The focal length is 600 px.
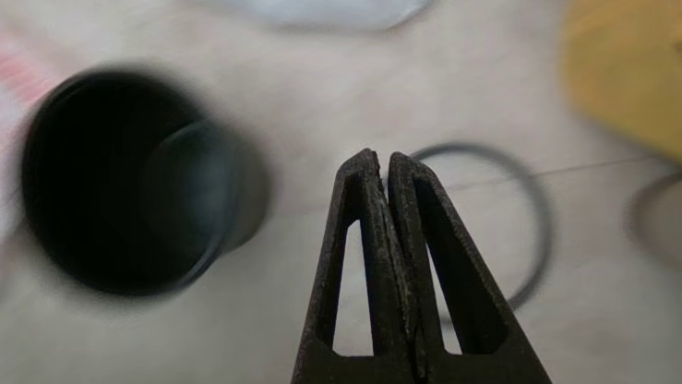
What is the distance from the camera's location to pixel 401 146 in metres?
0.823

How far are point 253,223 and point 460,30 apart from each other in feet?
1.271

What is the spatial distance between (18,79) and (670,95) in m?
0.879

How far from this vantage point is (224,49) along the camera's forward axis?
34.18 inches

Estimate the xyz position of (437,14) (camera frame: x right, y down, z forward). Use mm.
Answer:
(134, -247, 822)

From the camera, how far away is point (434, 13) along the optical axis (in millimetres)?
822

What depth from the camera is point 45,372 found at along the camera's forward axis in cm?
91.7

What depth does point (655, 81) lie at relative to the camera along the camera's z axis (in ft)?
2.083

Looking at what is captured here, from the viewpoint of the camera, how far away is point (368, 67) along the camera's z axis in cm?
83.8

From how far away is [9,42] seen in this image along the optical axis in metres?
0.897

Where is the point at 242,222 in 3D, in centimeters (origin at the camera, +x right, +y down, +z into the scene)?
(-11.4, 3.5, 68.0)

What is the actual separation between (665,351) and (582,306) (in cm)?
12.0

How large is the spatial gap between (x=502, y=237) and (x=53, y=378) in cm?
71.6

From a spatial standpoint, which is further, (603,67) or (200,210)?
(200,210)

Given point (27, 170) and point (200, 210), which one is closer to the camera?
point (27, 170)

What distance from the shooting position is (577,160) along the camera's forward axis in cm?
79.9

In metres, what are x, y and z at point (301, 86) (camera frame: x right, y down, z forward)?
(-0.058, -0.152, 0.852)

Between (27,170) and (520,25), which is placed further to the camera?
(520,25)

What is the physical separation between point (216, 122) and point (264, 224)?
0.918ft

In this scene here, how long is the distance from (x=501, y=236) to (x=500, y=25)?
29.0 cm

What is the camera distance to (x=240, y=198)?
0.634 m
